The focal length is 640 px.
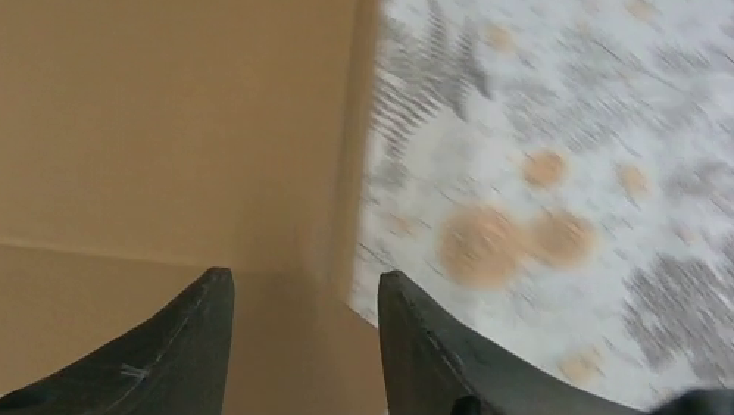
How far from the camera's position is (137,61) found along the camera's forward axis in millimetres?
288

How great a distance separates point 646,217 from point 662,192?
16 mm

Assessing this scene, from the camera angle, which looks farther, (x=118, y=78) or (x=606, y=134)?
(x=606, y=134)

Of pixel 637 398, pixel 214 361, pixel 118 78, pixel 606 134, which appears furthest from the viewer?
pixel 606 134

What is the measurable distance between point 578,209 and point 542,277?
0.042 meters

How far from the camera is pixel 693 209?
34.8cm

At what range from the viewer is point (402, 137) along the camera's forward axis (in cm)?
36.7

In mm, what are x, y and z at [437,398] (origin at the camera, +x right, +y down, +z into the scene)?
(9, 25, 85)

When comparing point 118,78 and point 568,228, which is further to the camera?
point 568,228

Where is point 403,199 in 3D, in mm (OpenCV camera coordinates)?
(20, -4, 361)

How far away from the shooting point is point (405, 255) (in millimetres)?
355

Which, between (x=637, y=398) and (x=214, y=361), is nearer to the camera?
(x=214, y=361)

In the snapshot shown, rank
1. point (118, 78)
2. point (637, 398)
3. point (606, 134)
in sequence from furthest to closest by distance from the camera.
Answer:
point (606, 134) > point (637, 398) > point (118, 78)

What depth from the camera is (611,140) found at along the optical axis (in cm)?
35.8

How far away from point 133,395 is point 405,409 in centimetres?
5.1

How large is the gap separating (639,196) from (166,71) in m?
0.251

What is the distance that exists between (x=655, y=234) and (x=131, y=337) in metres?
0.311

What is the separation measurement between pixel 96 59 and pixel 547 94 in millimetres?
241

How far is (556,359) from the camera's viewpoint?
0.339 metres

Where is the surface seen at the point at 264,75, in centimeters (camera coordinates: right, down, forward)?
(-4.6, -5.9, 28.1)

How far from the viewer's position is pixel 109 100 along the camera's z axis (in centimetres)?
27.5

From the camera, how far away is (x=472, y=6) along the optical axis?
1.243ft

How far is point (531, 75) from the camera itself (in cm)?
36.9
